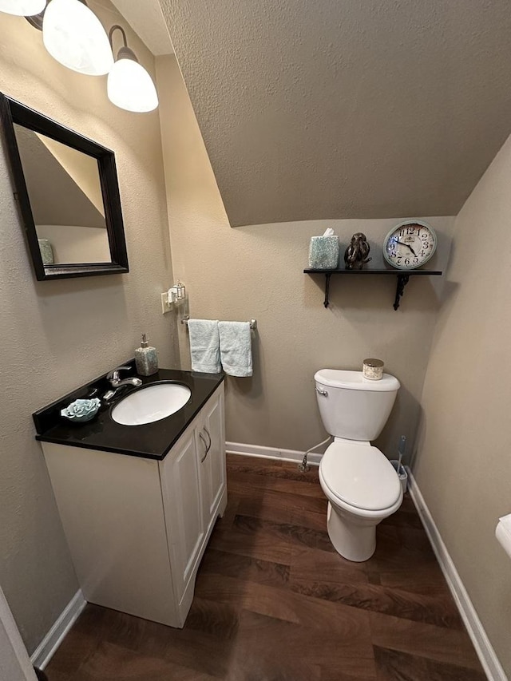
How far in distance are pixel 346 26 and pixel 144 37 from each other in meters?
1.09

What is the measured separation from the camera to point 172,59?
1.44 metres

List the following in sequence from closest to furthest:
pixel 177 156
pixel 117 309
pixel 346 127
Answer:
pixel 346 127 < pixel 117 309 < pixel 177 156

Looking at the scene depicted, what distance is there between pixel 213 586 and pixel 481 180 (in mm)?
2194

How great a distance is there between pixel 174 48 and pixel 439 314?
1652 mm

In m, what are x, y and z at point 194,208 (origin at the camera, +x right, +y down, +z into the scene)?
(-0.37, -0.79, 1.62)

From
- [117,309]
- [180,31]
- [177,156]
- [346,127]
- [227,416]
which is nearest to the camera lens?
[180,31]

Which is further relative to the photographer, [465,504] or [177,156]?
[177,156]

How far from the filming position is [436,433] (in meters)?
1.44

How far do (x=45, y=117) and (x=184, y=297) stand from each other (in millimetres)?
1026

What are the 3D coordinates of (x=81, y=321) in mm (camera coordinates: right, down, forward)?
(-714, -79, 1104)

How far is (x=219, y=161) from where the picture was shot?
127 centimetres

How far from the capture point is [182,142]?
1.53 meters

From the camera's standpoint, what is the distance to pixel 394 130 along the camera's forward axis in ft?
3.55

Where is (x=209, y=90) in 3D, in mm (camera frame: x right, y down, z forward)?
(-175, -951, 1022)

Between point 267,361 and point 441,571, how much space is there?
4.47 ft

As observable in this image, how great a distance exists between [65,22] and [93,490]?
4.92 ft

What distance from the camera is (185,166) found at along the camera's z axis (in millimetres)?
1561

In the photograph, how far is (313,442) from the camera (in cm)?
190

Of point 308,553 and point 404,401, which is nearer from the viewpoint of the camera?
point 308,553

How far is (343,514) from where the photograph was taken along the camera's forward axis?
1217 mm

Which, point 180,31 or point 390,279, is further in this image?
point 390,279

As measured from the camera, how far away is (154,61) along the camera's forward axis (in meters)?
1.45
